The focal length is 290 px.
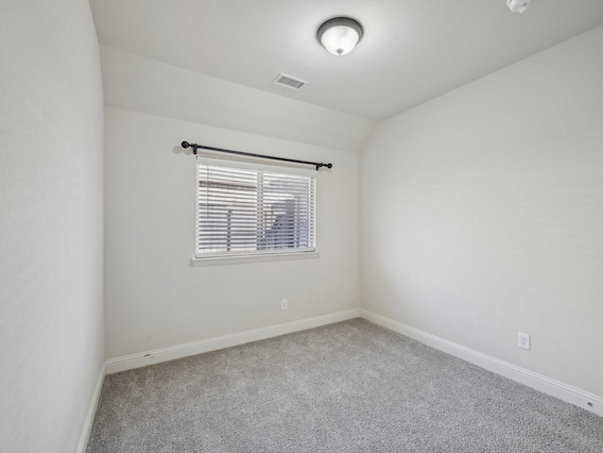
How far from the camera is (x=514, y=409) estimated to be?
6.55ft

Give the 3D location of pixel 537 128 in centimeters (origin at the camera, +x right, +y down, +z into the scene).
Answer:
(188, -78, 226)

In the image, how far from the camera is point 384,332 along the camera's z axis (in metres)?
3.46

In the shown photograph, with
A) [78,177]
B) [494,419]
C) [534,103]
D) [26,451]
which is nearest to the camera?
[26,451]

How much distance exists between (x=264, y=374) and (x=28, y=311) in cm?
199

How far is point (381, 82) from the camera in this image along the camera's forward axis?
2.73 metres

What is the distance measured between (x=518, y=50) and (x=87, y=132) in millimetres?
3097

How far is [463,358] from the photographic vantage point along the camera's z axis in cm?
276

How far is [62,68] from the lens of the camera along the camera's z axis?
49.3 inches

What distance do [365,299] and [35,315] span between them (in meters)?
3.52

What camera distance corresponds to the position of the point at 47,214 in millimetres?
1107

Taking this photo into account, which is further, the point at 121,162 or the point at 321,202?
the point at 321,202

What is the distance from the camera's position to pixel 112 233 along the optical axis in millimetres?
2612

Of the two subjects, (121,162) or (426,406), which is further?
(121,162)

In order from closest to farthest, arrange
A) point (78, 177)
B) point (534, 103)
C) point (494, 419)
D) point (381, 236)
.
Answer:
point (78, 177), point (494, 419), point (534, 103), point (381, 236)

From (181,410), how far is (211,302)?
1107mm

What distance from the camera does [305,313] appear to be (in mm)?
3619

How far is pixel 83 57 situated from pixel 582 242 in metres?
3.39

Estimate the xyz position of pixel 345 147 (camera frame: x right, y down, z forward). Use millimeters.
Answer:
(593, -1049, 3882)

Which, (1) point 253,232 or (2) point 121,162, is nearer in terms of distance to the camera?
(2) point 121,162

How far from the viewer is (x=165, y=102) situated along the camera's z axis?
8.90 feet

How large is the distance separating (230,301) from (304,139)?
2.04 m

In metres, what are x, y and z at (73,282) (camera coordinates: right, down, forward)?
(-1.12, 0.27, 1.50)
